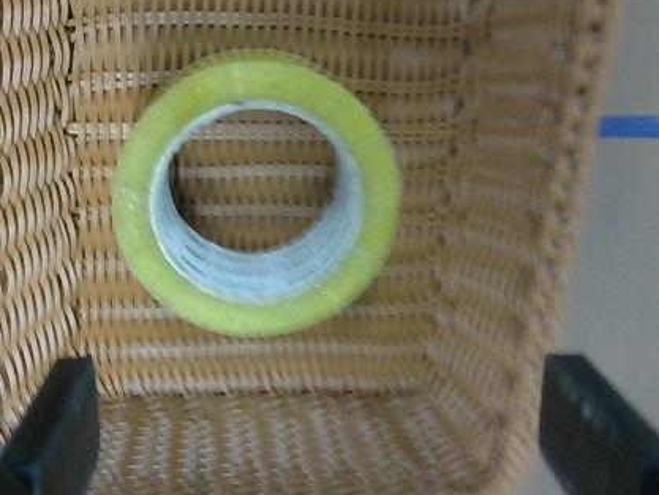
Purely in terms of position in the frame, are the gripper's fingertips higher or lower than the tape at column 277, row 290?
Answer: The gripper's fingertips are lower in the frame.
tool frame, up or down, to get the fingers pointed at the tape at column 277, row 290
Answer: Move down.
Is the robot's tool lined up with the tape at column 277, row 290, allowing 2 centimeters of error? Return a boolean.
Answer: false
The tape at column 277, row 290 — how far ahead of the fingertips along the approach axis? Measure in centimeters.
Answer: 13.7 centimeters from the fingertips.
